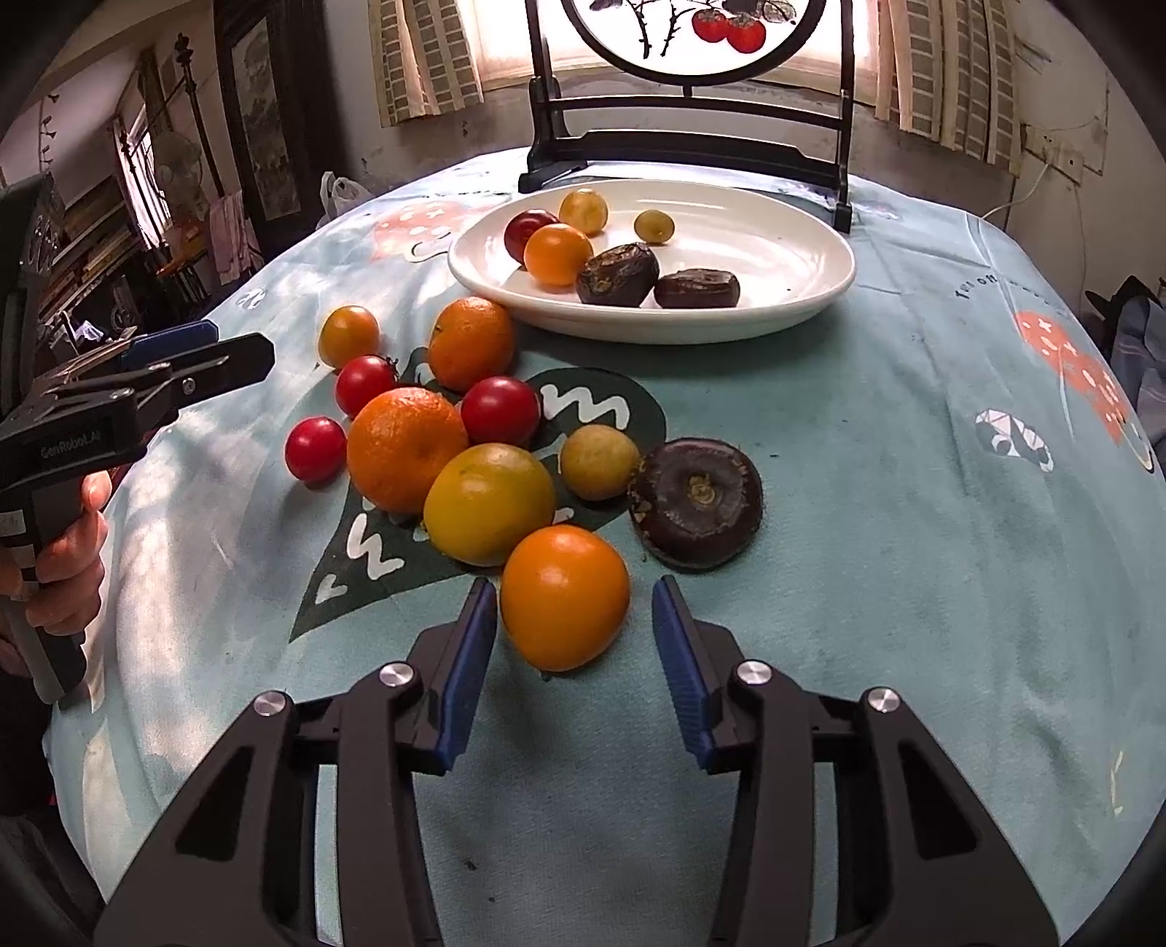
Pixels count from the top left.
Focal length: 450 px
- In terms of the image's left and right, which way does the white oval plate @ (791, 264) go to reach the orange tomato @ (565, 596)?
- left
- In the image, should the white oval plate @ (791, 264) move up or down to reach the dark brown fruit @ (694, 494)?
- down
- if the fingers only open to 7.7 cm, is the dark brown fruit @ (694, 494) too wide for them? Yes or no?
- no
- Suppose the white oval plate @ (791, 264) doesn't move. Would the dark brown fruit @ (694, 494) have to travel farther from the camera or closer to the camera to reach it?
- farther
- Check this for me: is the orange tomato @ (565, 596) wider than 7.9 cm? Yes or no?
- no
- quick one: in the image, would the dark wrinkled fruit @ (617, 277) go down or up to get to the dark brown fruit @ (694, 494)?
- down
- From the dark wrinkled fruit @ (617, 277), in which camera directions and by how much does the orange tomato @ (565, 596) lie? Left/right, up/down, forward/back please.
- 2 cm to the left, 13 cm down, 9 cm back
